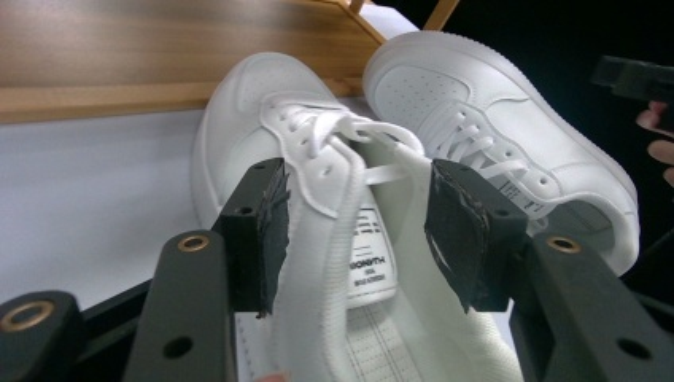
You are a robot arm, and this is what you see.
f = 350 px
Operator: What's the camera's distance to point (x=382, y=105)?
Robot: 31.9 cm
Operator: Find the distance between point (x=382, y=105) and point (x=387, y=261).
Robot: 18.7 cm
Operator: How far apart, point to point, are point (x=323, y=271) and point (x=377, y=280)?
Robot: 6.1 cm
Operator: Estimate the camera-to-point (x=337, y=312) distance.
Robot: 11.1 cm
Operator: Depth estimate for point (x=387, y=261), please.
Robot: 17.2 cm
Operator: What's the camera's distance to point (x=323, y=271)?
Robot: 11.3 cm
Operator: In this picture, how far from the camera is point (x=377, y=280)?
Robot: 16.6 cm
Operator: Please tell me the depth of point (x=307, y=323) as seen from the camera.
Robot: 11.4 cm
